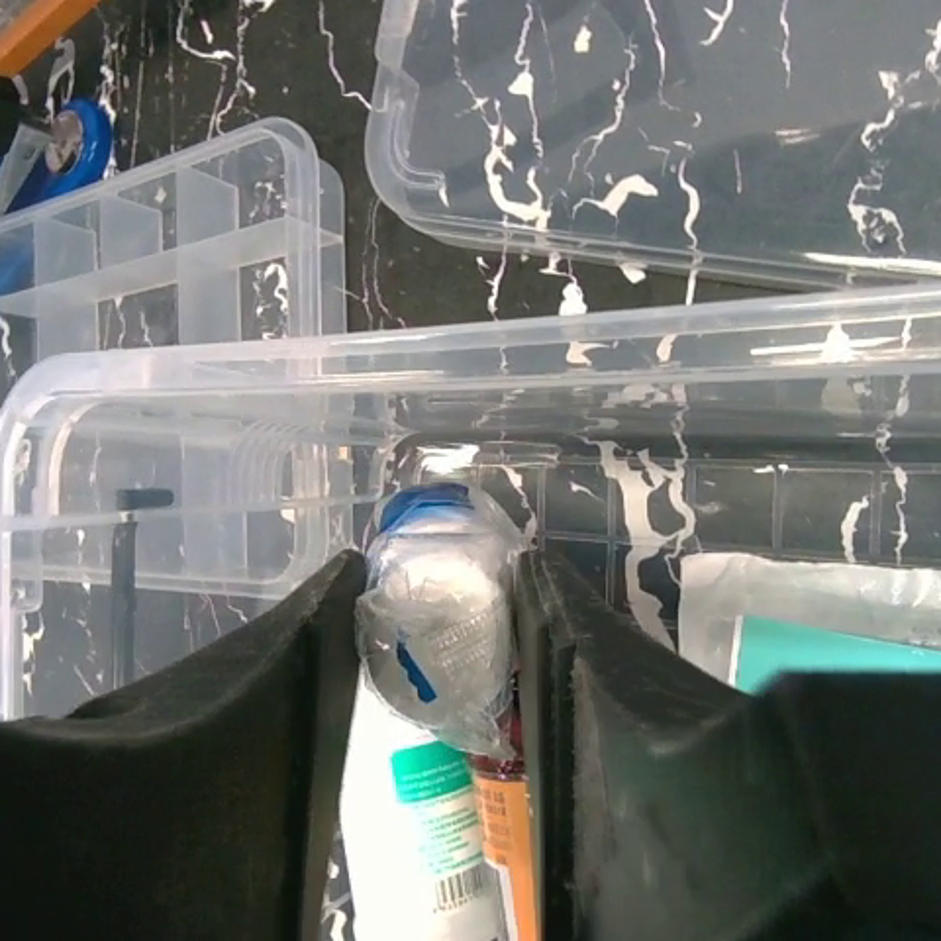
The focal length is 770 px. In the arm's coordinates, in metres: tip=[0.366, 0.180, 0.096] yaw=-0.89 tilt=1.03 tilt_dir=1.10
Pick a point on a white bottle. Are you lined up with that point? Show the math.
White bottle: at (424, 883)
Spot straight below the gripper: (441, 564)
Offset right in the picture ≈ -0.033 m
Offset up in the picture ≈ -0.088 m
Picture right, in the arm's axes = (cos(yaw), sin(yaw)) = (cos(-0.89), sin(-0.89)) = (0.629, -0.777)
Picture up, in the arm's axes = (-sin(yaw), cos(yaw)) = (0.777, 0.629)
Move = offset right × picture right + offset up × picture up = -0.033 × (0.629, -0.777) + (-0.088) × (0.777, 0.629) = (-0.089, -0.030) m
Target = tip + move = (0.366, 0.180) + (-0.089, -0.030) = (0.277, 0.150) m
Length of the move = √((-0.089)² + (-0.030)²) = 0.094 m
Lined up (within 0.02 m)? 0.094 ≥ 0.02, so no
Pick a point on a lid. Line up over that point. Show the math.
Lid: at (789, 142)
Spot straight below the gripper: (441, 564)
Offset right in the picture ≈ 0.050 m
Offset up in the picture ≈ 0.101 m
Picture right, in the arm's axes = (cos(yaw), sin(yaw)) = (cos(-0.89), sin(-0.89)) = (0.629, -0.777)
Picture up, in the arm's axes = (-sin(yaw), cos(yaw)) = (0.777, 0.629)
Move = offset right × picture right + offset up × picture up = 0.050 × (0.629, -0.777) + 0.101 × (0.777, 0.629) = (0.110, 0.025) m
Target = tip + move = (0.366, 0.180) + (0.110, 0.025) = (0.476, 0.205) m
Length of the move = √(0.110² + 0.025²) = 0.113 m
Lined up already (within 0.02 m)? 0.113 ≥ 0.02, so no
